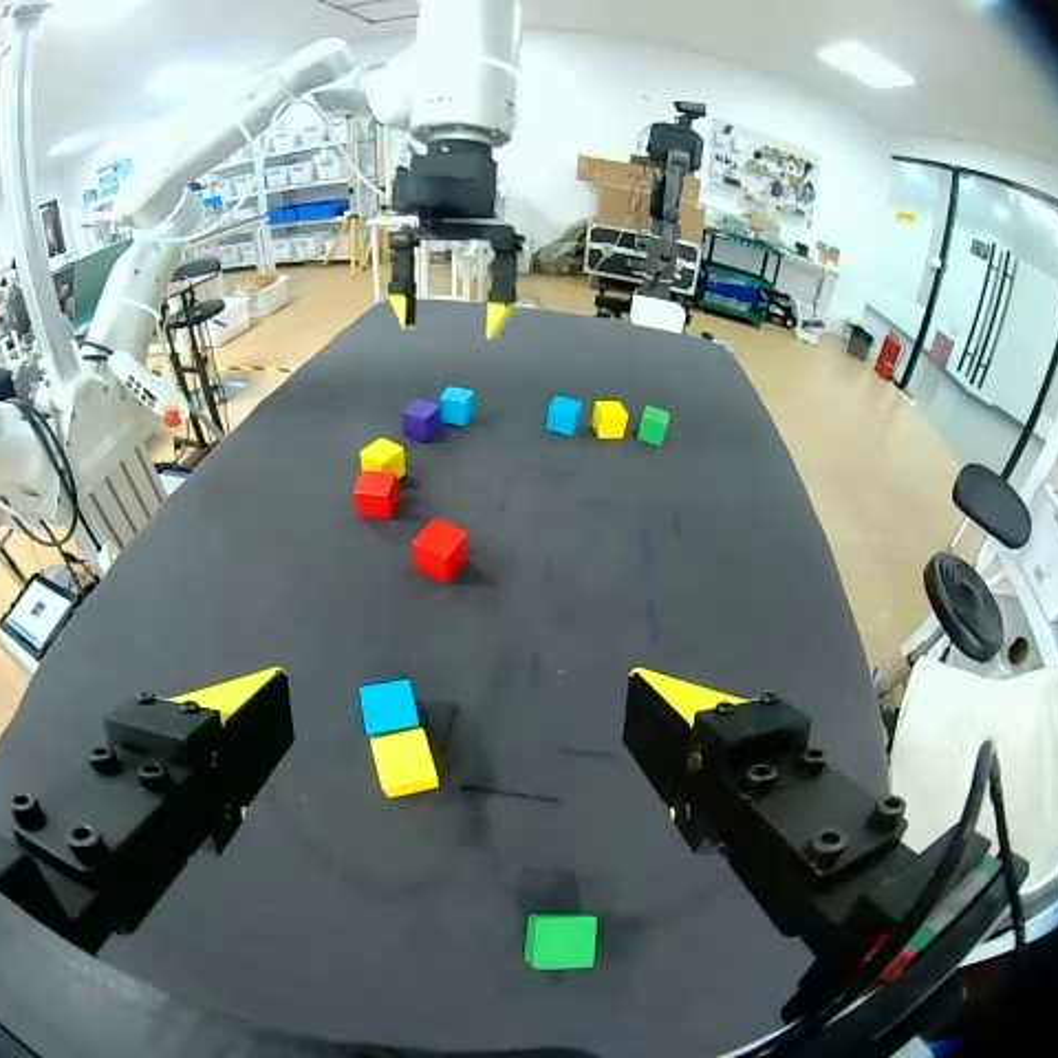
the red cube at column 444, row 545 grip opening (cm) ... 4.1
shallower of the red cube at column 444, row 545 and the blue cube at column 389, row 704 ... blue cube
